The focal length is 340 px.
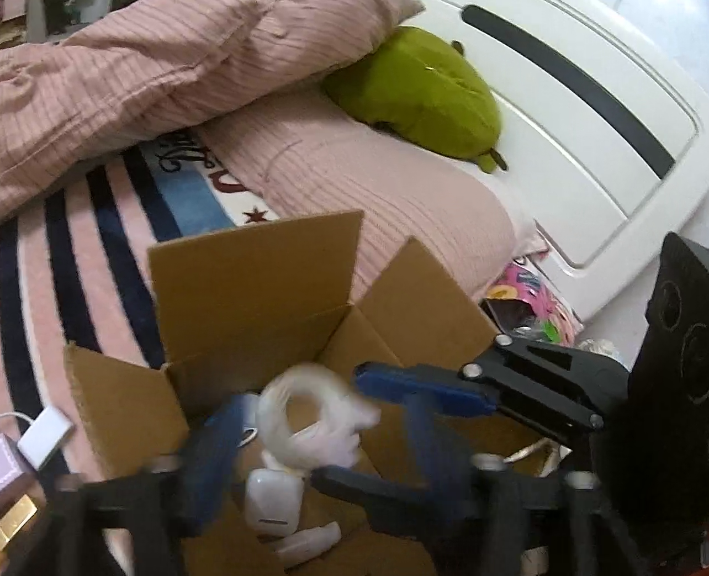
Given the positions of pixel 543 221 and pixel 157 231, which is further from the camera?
pixel 543 221

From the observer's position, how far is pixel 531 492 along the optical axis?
0.208 feet

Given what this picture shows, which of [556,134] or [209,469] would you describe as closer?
[209,469]

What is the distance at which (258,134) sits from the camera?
0.435 metres

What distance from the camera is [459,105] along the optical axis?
0.478 metres

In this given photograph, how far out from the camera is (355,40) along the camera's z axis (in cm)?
41.2

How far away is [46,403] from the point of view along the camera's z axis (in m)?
0.176

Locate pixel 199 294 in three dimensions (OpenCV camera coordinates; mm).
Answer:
(-74, 2, 150)

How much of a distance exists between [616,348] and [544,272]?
26.6 centimetres

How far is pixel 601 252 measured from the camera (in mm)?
512

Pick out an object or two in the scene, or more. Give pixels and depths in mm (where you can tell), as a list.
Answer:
- gold bar (5,529)
- green plush (417,96): 482 mm
- white adapter (47,436): 155 mm
- open cardboard box (251,278): 169 mm
- clear tape roll (306,422)
- white earbud case (270,499): 195 mm

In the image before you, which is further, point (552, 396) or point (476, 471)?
point (552, 396)

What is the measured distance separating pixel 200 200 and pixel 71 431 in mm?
313

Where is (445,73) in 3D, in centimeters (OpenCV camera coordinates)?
(16.1, -36.2, 47.6)

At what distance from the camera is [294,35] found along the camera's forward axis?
36.4 centimetres

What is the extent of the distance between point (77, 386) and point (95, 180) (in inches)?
16.01

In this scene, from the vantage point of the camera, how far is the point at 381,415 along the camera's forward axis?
24.7cm
